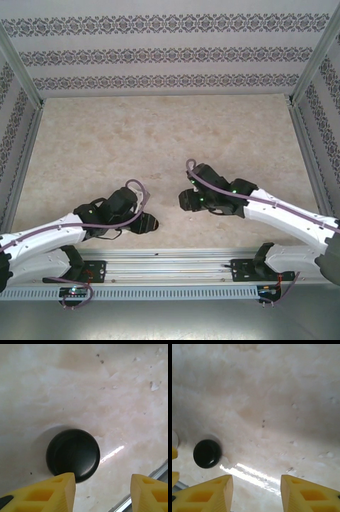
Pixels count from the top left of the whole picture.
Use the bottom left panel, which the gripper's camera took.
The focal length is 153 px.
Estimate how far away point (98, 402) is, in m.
0.17
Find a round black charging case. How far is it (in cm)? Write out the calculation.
Pixel: (73, 454)
Endpoints: (48, 445), (98, 463)
Span in the image = √((98 − 48)² + (463 − 445)²) = 53 px
Real span ≈ 4.8 cm
Depth = focal length × real span / span in the image = 153 × 4.8 / 53 = 13.9 cm
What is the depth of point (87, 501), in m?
0.16
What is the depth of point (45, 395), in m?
0.14
